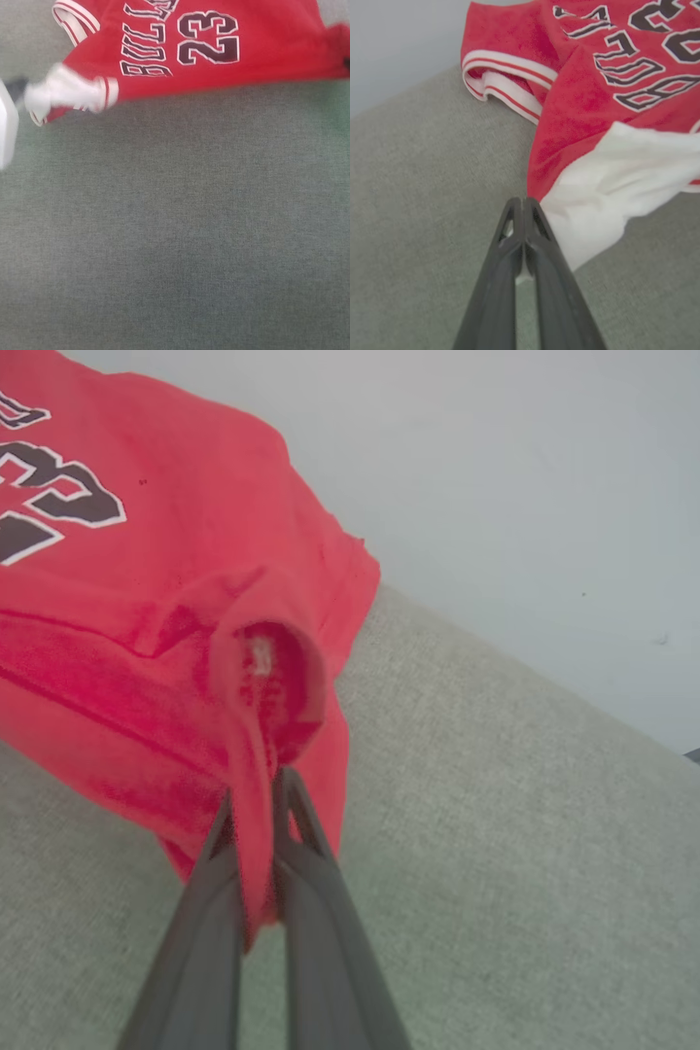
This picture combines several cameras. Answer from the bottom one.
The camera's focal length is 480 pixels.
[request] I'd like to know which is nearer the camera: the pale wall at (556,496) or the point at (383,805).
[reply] the point at (383,805)
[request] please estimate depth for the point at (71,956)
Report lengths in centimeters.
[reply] 12.9 cm
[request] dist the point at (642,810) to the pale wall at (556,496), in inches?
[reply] 8.2 in
